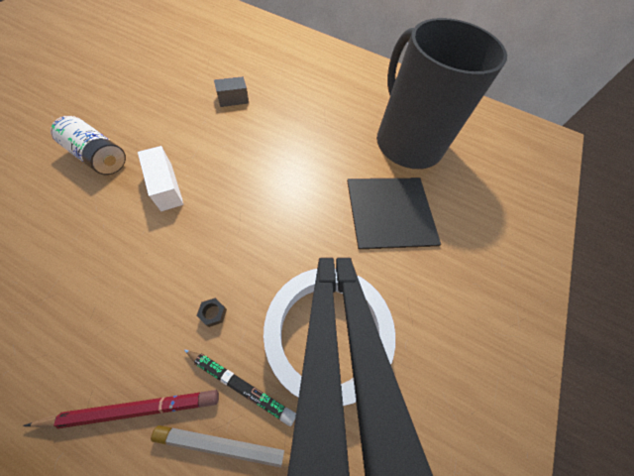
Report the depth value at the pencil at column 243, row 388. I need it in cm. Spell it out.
Twenty centimetres.
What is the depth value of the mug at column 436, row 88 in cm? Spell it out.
Twenty-four centimetres.
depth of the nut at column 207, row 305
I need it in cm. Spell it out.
Twenty-three centimetres.
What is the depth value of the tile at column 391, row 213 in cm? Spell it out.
Twenty-nine centimetres.
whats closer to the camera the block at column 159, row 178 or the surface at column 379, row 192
The block at column 159, row 178.
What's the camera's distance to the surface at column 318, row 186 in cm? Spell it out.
Thirty centimetres.
